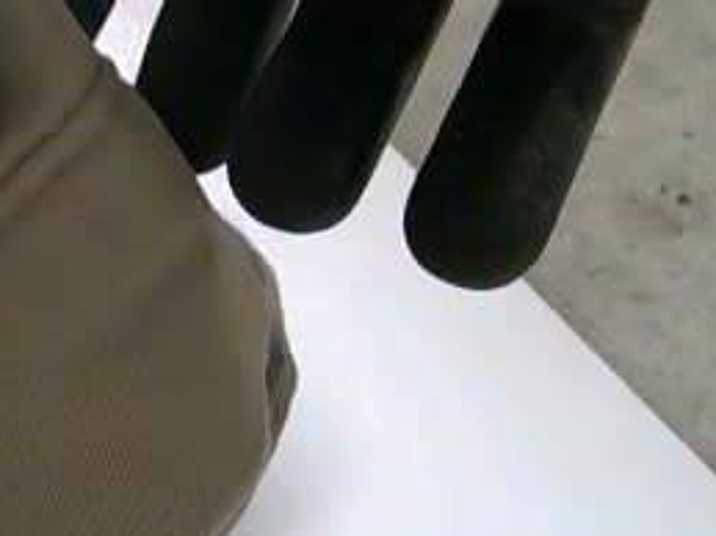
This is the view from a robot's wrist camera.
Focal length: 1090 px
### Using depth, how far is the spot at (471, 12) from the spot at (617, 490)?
0.238 meters.

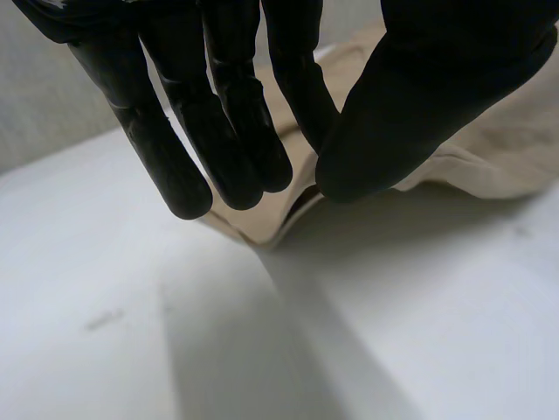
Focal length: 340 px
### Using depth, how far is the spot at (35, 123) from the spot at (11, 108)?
0.041 meters.

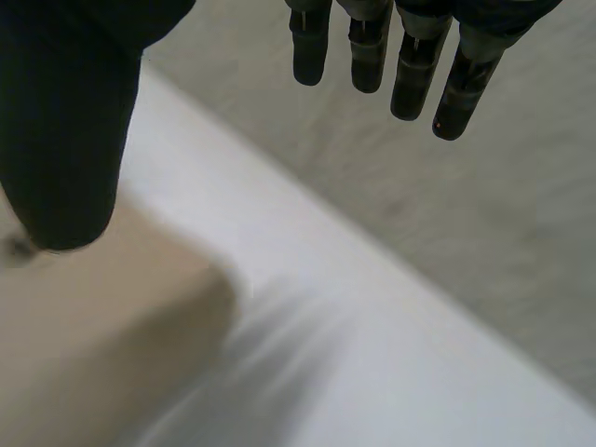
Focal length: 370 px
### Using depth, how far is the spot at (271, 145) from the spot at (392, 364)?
0.461 meters.

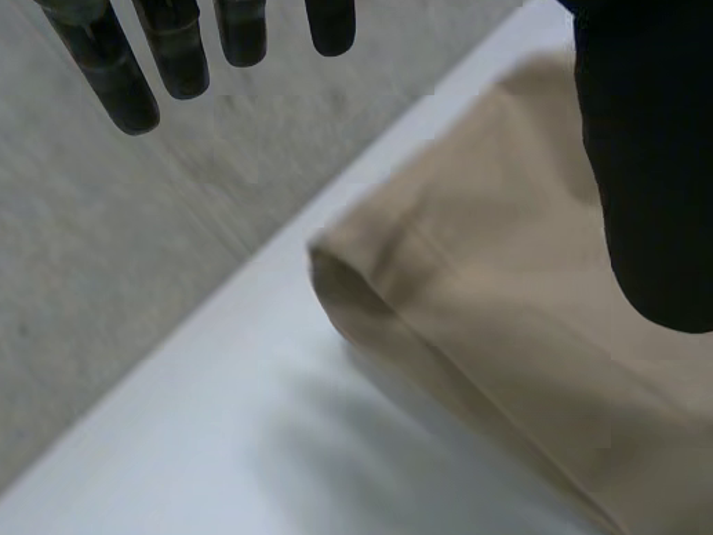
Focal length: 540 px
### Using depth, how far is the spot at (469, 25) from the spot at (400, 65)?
0.141 meters.

